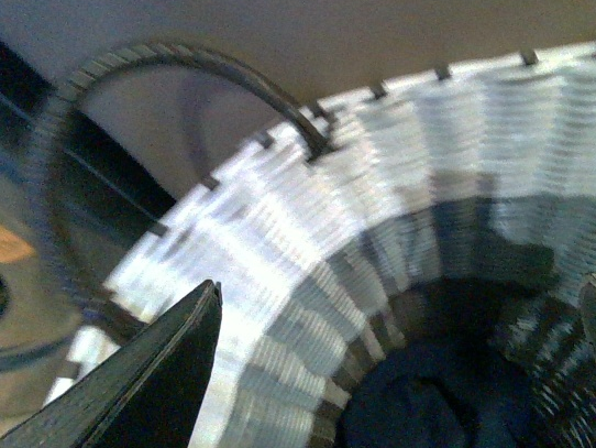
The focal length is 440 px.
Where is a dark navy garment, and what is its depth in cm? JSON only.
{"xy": [422, 403], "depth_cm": 43.3}
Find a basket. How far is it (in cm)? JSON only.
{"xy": [330, 217], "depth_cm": 29.3}
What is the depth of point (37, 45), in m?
0.216
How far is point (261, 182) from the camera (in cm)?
24.2
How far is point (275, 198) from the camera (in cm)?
25.5
